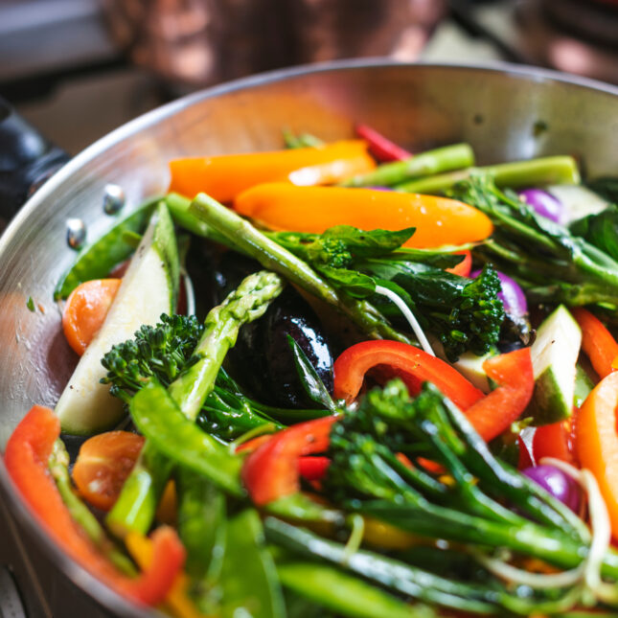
Question: gripper aperture needed for the red bell pepper slice at column 401, row 368? Tell me briefly.
Answer: I'd put it at 18 millimeters.

Question: How much is the width of the broccolini floret at column 446, row 304? Tell me briefly.
Answer: It's about 32 millimeters across.

Question: How long is the cherry tomato at column 105, row 466 in reality? Tell me briefly.
Answer: Estimated 26 millimeters.

Question: Ranking the broccolini floret at column 446, row 304 and the green pea pod at column 184, row 439 by distance from the camera, which comes out farther? Tell me briefly.
Answer: It would be the broccolini floret.

Question: How wide does the hand have to open to take the green pea pod at column 184, row 439? Tell me briefly.
Answer: Around 13 millimeters, I'd say.

Question: How much does the orange pepper slice at column 364, row 212 measure along its longest side? Tell me briefly.
Answer: Approximately 103 millimeters.

Question: quick check: the orange pepper slice at column 364, row 212 or the asparagus spear at column 191, row 398 closer to cam? Tell me briefly.
Answer: Closer: the asparagus spear

